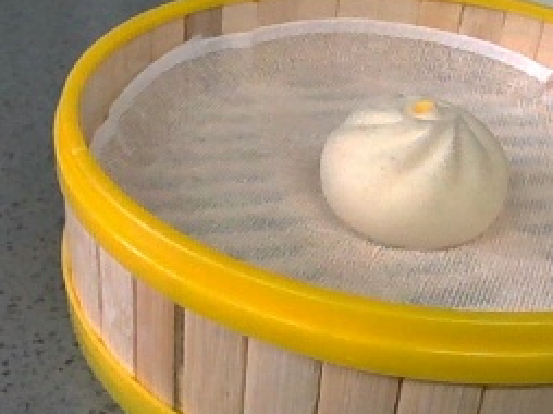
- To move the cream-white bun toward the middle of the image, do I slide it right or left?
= left
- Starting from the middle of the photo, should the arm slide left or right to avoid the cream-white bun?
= left
